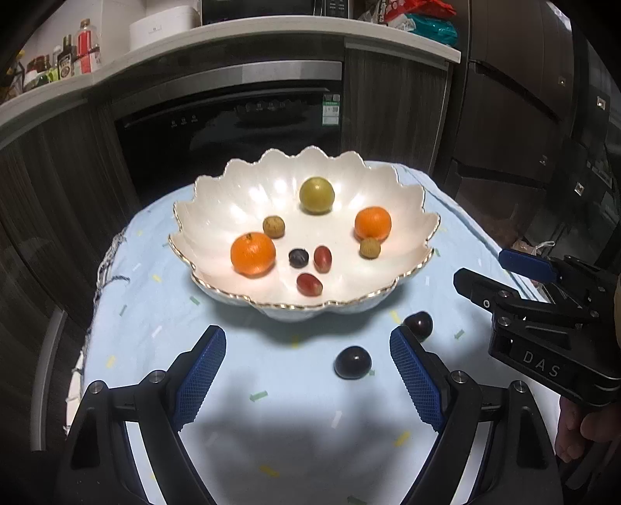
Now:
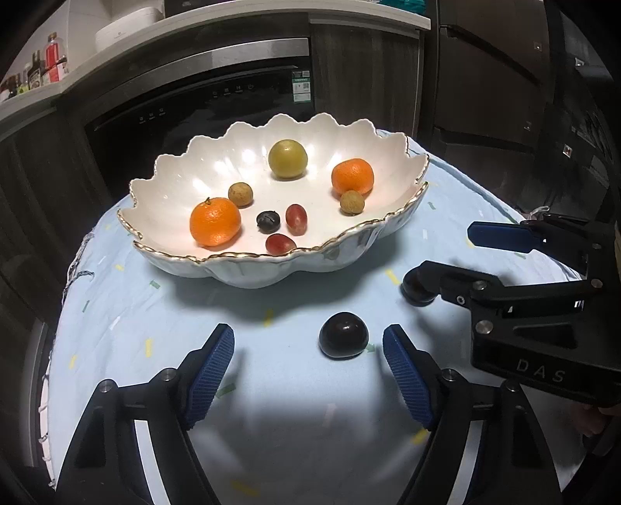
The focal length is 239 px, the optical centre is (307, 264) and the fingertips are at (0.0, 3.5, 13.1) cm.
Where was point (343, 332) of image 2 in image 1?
[353, 360]
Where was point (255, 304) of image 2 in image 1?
[285, 329]
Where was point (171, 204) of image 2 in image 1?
[211, 228]
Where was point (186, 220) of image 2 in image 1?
[224, 246]
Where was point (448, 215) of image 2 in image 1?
[450, 262]
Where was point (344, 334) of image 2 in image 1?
[354, 362]
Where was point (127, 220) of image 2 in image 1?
[177, 247]
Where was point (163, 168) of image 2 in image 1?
[203, 191]
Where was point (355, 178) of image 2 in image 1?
[376, 227]
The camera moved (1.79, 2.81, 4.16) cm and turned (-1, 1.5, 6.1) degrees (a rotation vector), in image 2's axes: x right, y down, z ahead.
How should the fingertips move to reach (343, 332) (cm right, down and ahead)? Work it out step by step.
Same point in image 1: (353, 360)
Lens distortion: too large to triangulate
Estimated depth: about 12.3 cm
Right of the camera = (x - centre x) * depth / focal length = (343 - 307) * 12.3 / 239 = 1.9 cm
Down from the camera = (y - centre y) * depth / focal length = (332 - 264) * 12.3 / 239 = 3.5 cm
From the fingertips = (right, down, depth) - fingertips = (1.9, 3.5, 12.3) - (0.0, 3.5, 13.1) = (1.9, 0.0, -0.8) cm
Is that point where the fingertips would close? yes
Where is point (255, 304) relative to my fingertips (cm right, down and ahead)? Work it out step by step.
Same point in image 1: (285, 329)
Lens distortion: small
Corrected for the turn = (285, 329) rotated by (1, -1.5, -6.1) degrees = (286, 327)
Disparity in x = 286 - 255 = 31 px
Pixels from centre = 286 - 307 = -21 px
Depth = (focal length * move right - pixels from centre * move ahead) / disparity = (239 * 1.79 - (-21) * 4.16) / 31 = (427.81 - (-87.36)) / 31 = 515.17 / 31 = 16.6 cm
Right of the camera: about -3.7 cm
Down from the camera: about 2.9 cm
From the fingertips = (right, down, depth) - fingertips = (-3.7, 2.9, 16.6) - (0.0, 3.5, 13.1) = (-3.7, -0.6, 3.5) cm
Is that point where the fingertips would close? no
